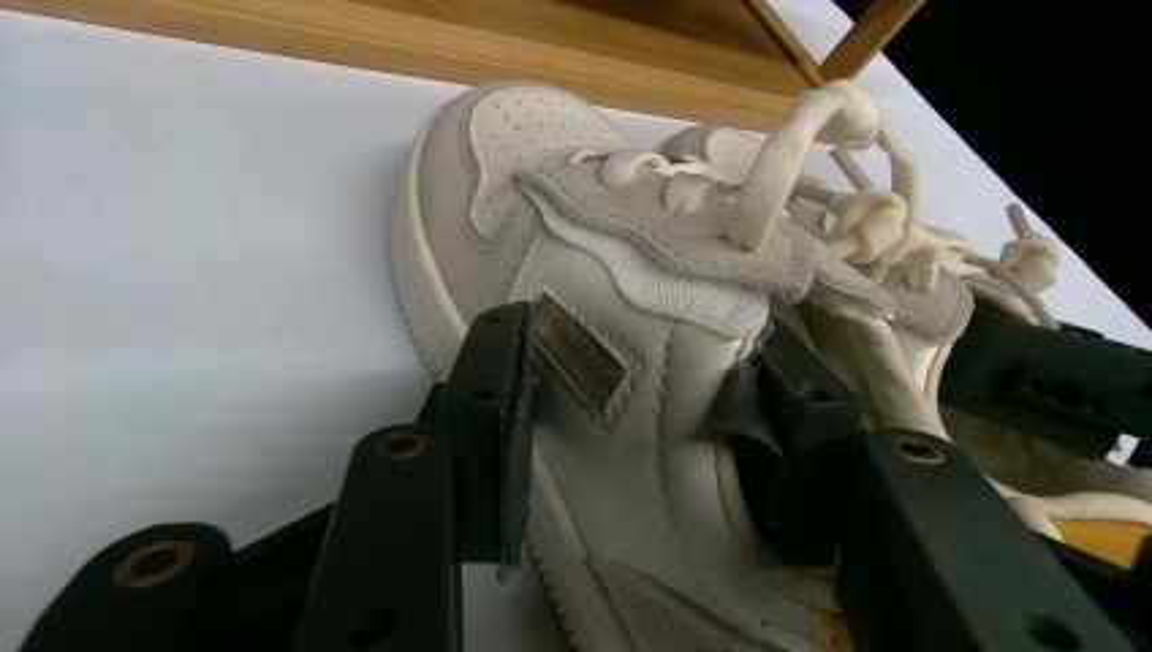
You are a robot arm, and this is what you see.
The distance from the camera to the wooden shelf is 12.1 in.
